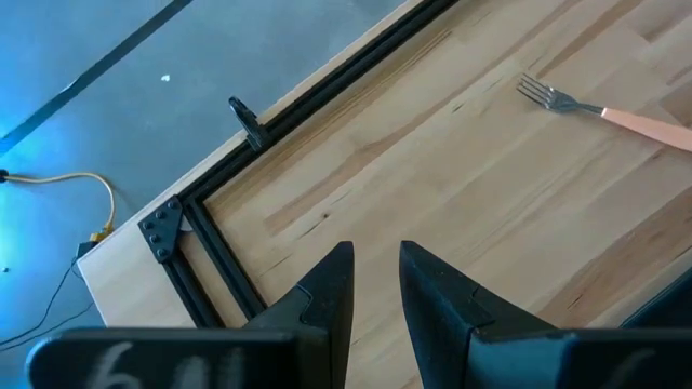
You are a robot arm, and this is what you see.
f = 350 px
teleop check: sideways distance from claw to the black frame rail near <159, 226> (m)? Left 0.241 m
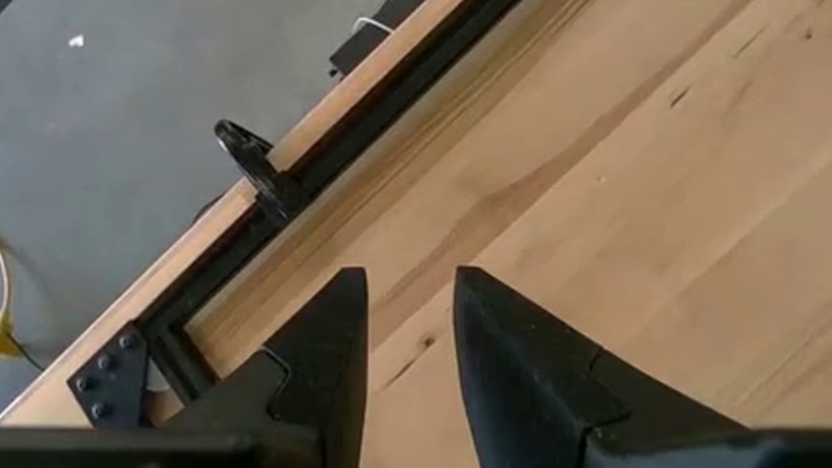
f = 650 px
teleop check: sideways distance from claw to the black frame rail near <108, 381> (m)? Left 0.169 m
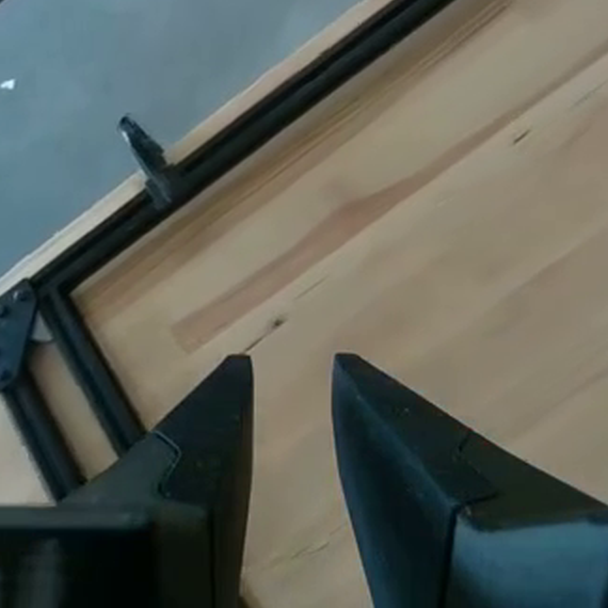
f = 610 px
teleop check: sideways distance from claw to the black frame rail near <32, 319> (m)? Left 0.163 m
